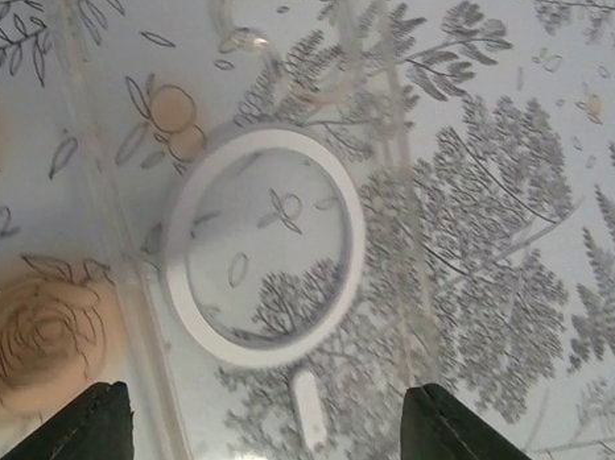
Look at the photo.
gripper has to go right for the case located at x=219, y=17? No.
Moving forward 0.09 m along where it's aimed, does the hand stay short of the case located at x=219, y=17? No.
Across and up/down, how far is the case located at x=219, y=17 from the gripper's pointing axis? 0.011 m left, 0.056 m up.
